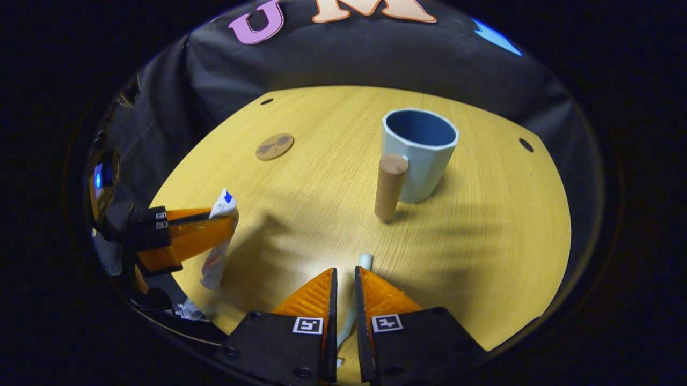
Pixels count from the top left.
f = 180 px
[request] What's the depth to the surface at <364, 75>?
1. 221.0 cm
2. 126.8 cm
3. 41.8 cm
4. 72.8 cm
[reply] 3
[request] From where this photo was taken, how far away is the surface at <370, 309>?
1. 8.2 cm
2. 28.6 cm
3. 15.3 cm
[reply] 1
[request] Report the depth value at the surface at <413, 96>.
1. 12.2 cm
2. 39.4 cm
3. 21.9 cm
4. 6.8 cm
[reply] 2
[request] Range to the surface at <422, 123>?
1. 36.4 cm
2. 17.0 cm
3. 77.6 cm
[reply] 2
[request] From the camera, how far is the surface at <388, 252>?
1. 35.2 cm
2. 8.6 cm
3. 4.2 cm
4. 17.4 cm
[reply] 4
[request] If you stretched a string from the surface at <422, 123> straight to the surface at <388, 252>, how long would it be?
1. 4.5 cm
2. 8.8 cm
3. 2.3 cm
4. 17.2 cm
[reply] 4
